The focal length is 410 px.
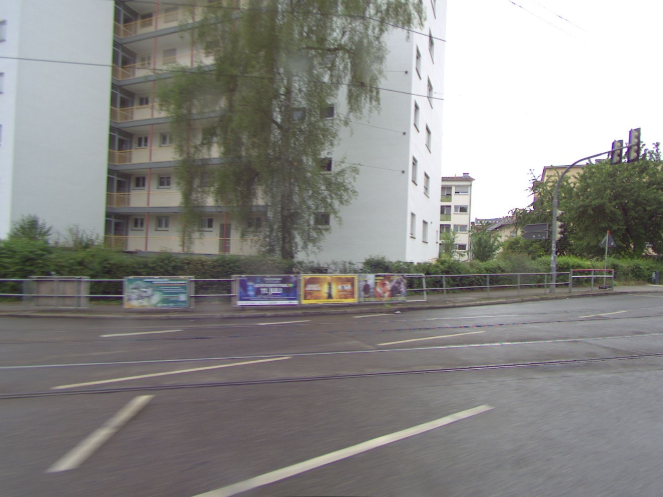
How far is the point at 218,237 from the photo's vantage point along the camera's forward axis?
1023 inches

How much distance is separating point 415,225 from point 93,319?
55.1 ft

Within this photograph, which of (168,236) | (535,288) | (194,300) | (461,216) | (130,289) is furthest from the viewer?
(461,216)

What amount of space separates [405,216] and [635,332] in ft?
41.0

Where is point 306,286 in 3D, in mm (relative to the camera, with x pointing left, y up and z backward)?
(772, -1147, -12707)

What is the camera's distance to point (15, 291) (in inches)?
603

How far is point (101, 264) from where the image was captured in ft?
46.2

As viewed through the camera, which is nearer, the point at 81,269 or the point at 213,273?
the point at 213,273

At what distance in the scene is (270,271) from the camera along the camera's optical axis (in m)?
12.5

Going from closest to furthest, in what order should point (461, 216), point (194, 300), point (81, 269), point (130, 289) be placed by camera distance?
point (130, 289)
point (194, 300)
point (81, 269)
point (461, 216)

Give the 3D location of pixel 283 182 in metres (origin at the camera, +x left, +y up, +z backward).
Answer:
(2.01, 2.65, -16.91)

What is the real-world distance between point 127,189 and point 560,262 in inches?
1103

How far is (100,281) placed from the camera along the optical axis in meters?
14.1

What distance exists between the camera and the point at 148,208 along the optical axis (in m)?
28.0

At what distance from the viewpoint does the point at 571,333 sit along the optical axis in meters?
7.87

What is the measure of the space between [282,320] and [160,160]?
59.1 feet

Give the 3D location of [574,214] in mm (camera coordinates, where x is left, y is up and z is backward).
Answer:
(-19473, 2602, -32737)

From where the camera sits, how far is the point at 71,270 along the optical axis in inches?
569

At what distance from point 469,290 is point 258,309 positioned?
30.2 ft

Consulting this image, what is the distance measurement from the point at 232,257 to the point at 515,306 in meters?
9.36

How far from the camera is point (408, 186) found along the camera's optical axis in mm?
20563

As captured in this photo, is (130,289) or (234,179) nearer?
(130,289)
